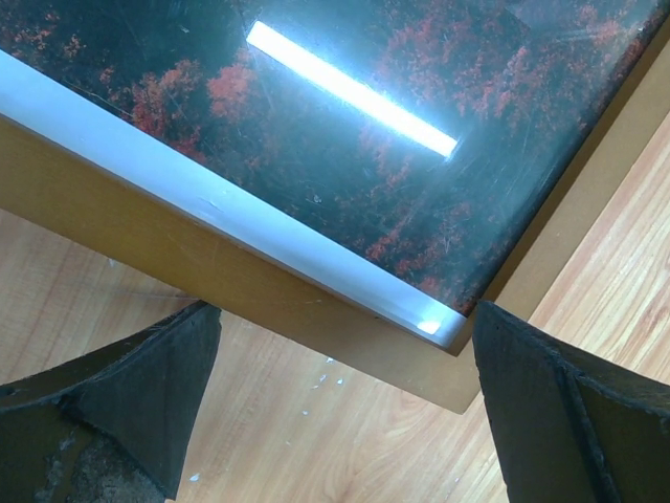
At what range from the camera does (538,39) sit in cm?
14.9

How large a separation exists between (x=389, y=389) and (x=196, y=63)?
138mm

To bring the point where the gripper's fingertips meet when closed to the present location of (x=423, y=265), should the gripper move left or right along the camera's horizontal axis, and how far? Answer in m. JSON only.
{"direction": "right", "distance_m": 0.029}

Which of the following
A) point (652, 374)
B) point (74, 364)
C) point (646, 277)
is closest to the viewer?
point (74, 364)

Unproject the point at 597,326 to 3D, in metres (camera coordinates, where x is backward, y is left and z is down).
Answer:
(-0.211, -0.125, 0.036)

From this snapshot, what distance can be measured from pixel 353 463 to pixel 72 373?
13.8cm

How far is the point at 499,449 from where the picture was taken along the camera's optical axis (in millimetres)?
121

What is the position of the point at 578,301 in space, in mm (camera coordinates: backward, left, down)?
(-203, -111, 23)

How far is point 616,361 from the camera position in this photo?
22.2 cm

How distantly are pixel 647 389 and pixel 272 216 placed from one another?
10.2 centimetres

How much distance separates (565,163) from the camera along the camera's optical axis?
0.166 metres

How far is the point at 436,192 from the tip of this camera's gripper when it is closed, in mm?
50

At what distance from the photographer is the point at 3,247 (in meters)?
0.131

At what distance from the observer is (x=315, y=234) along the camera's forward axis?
14.4 centimetres

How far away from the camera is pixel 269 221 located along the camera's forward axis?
139 millimetres

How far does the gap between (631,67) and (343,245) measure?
127 mm

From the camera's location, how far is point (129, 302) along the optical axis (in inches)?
5.71

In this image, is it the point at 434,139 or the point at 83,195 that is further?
the point at 434,139

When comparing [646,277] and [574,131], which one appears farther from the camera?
[646,277]

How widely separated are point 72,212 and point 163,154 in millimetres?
29

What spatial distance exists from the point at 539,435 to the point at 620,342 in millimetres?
157

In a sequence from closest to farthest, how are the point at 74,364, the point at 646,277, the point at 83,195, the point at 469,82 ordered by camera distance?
the point at 74,364 < the point at 83,195 < the point at 469,82 < the point at 646,277

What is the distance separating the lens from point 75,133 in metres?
0.119

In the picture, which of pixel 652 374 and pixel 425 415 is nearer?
pixel 425 415

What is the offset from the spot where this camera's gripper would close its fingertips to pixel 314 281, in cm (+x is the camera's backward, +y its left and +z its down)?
(0.2, 0.9, -0.9)

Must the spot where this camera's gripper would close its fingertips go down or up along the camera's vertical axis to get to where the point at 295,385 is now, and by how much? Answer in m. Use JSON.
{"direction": "down", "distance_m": 0.032}

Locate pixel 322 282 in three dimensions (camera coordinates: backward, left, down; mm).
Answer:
(-148, 4, 10)
